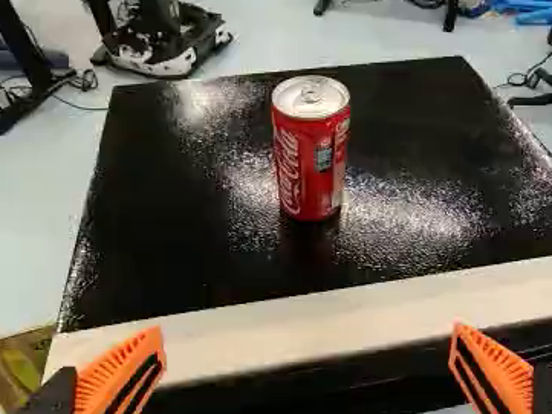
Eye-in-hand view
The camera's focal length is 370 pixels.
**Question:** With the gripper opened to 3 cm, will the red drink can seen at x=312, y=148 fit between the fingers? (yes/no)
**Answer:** No.

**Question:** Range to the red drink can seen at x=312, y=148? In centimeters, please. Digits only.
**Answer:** 26.2

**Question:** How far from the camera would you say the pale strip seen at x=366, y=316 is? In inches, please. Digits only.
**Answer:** 10.6

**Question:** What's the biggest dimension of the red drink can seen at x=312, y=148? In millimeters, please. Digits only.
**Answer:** 114

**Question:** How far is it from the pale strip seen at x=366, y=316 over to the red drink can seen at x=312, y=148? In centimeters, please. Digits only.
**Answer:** 12.8

